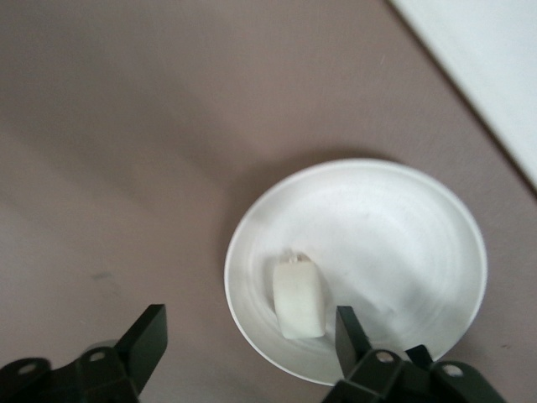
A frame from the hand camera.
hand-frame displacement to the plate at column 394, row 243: 0.110m right, then 0.023m up, then 0.100m forward
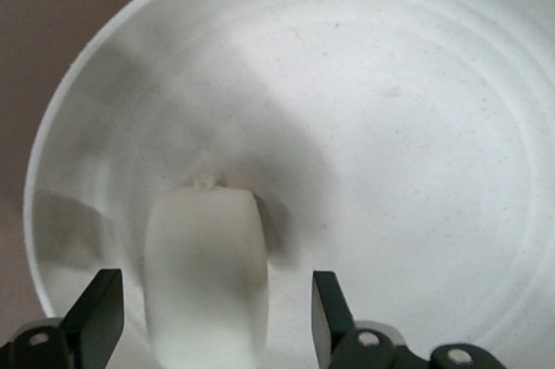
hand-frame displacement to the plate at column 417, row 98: 0.066m right, then 0.074m up, then 0.004m back
